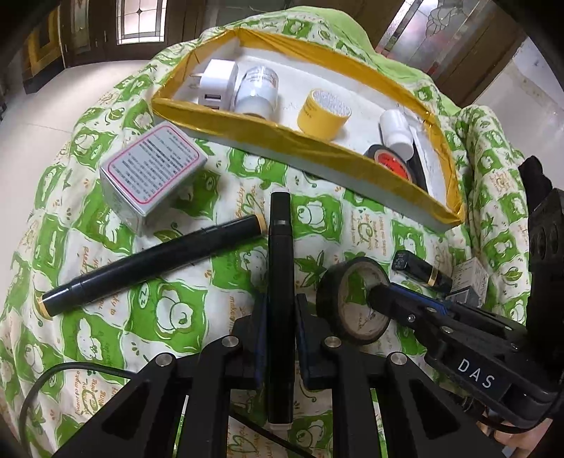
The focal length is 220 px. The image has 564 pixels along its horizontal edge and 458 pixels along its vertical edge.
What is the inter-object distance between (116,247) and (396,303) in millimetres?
170

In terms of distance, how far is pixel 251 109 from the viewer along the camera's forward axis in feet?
0.410

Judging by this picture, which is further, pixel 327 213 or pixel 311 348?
pixel 327 213

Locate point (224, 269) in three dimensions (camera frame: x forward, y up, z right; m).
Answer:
(0.118, -0.015, -0.030)

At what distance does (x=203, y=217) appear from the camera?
0.122 meters

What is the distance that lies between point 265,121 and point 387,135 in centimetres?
14.8

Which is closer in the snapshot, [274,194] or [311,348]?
[311,348]

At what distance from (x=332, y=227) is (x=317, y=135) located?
0.279 ft

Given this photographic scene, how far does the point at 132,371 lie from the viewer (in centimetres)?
7.9

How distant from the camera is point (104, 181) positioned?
0.235 ft

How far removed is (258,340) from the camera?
80mm

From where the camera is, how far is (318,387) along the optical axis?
64mm

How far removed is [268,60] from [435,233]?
11.47 inches

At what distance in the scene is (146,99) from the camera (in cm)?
12.3

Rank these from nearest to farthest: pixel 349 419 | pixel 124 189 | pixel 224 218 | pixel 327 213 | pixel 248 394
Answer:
1. pixel 349 419
2. pixel 124 189
3. pixel 248 394
4. pixel 224 218
5. pixel 327 213

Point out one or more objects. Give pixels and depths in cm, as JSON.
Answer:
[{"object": "silver box", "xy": [152, 173], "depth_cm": 8.1}, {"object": "yellow-rimmed tray", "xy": [246, 127], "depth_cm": 12.3}, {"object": "black marker pen", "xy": [280, 247], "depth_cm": 12.3}]

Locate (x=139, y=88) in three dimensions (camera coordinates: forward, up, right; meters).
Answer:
(0.120, 0.133, -0.120)

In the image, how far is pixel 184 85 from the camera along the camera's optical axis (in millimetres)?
136
